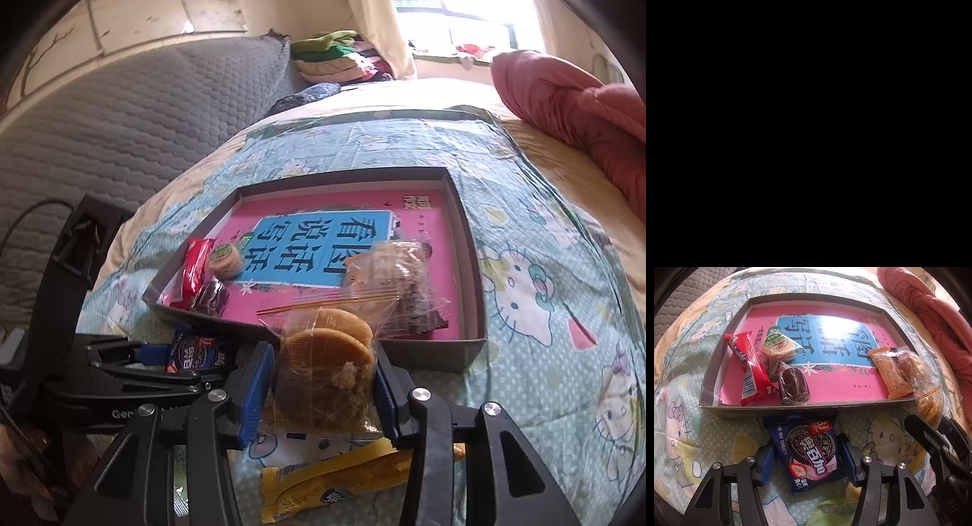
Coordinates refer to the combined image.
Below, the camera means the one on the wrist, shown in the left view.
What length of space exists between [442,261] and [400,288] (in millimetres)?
90

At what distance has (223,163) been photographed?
57.7 centimetres

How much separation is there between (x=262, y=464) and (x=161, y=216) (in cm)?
51.3

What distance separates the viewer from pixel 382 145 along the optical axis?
399mm

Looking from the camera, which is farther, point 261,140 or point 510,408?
point 261,140

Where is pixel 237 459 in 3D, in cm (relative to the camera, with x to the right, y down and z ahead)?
(-5.4, 11.4, 12.5)

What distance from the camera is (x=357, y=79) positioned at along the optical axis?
4.231 feet

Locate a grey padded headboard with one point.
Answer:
(120,122)

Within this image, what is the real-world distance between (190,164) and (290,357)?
875 mm

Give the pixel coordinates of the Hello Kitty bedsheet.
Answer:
(545,303)

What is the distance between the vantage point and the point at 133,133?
1.621ft

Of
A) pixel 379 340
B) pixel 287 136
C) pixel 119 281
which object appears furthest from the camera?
pixel 287 136

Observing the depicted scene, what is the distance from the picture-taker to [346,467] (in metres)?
0.09

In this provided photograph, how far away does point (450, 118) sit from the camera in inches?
17.84

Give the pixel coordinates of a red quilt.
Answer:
(573, 109)

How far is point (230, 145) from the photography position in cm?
69.5

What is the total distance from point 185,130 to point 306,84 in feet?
3.98

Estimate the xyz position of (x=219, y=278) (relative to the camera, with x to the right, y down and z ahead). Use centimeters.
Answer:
(-10.6, -0.5, 24.6)

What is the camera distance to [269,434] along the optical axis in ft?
0.44

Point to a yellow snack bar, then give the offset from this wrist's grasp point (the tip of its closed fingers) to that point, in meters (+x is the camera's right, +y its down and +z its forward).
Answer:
(335, 477), offset (0.006, 0.059, -0.034)

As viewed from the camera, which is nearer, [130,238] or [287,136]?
[130,238]
